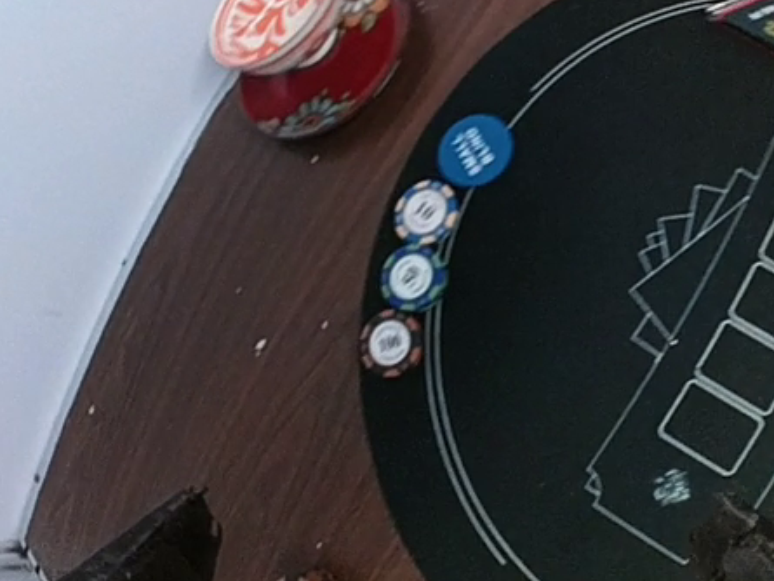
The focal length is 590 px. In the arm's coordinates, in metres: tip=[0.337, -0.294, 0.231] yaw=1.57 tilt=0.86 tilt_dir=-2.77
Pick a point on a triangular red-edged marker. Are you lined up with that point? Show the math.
Triangular red-edged marker: at (766, 13)
Where the gripper would land if lowered vertically: (614, 470)
Error right in the picture ≈ 0.125 m
Error up in the picture ≈ 0.254 m
Picture right, in the arm's axes = (cos(yaw), sin(yaw)) = (cos(1.57), sin(1.57)) = (0.001, 1.000)
Picture up, in the arm's axes = (-sin(yaw), cos(yaw)) = (-1.000, 0.001)
Move = error right * picture right + error up * picture up = 0.125 * (0.001, 1.000) + 0.254 * (-1.000, 0.001) = (-0.254, 0.125) m
New position = tip + move = (0.337, -0.294) + (-0.254, 0.125) = (0.083, -0.169) m
Length of the move = sqrt((-0.254)^2 + 0.125^2) = 0.283 m
Lined up (within 0.02 m)? 0.283 >= 0.02, so no
